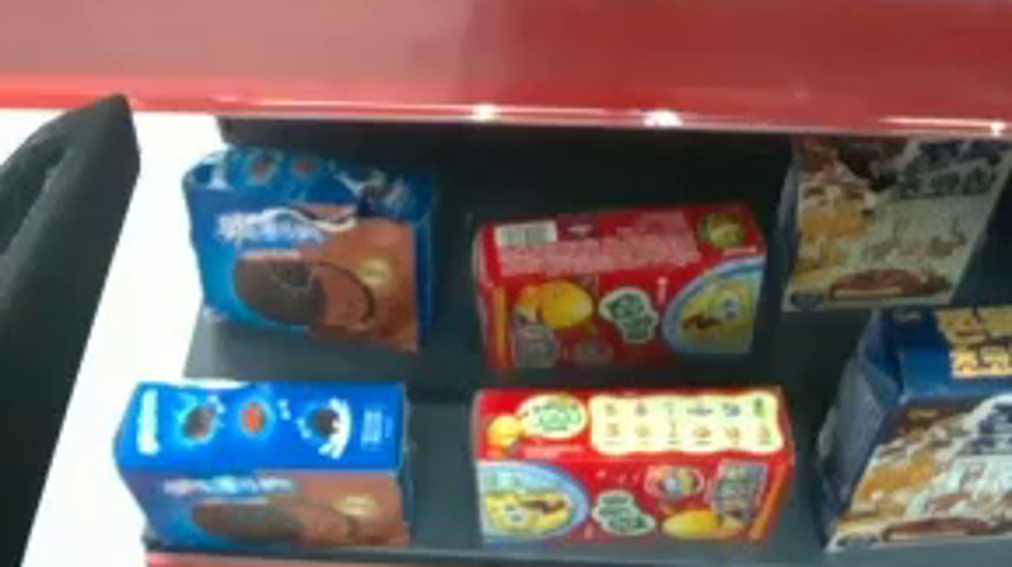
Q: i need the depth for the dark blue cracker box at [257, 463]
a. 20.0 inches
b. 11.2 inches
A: a.
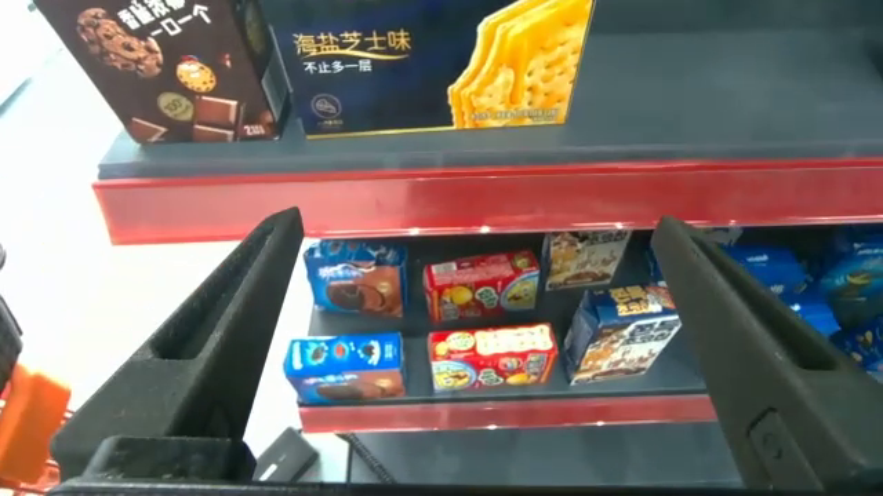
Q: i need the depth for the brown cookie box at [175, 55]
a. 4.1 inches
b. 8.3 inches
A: b.
